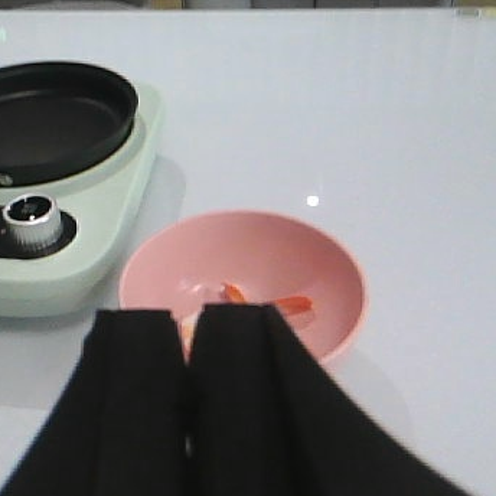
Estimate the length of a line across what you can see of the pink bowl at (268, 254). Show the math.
Actual span ≈ 12.8 cm
Edge pixels: (142, 245), (364, 306)
Span in the image = sqrt((364 - 142)^2 + (306 - 245)^2) = 230 px
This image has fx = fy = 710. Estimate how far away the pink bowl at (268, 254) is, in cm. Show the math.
Distance = focal length * actual span / span in the image = 710 * 12.8 / 230 = 39.5 cm
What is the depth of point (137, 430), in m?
0.084
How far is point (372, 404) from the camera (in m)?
0.384
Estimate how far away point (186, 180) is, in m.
0.573
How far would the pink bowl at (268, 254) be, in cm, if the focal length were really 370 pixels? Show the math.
Distance = focal length * actual span / span in the image = 370 * 12.8 / 230 = 20.6 cm
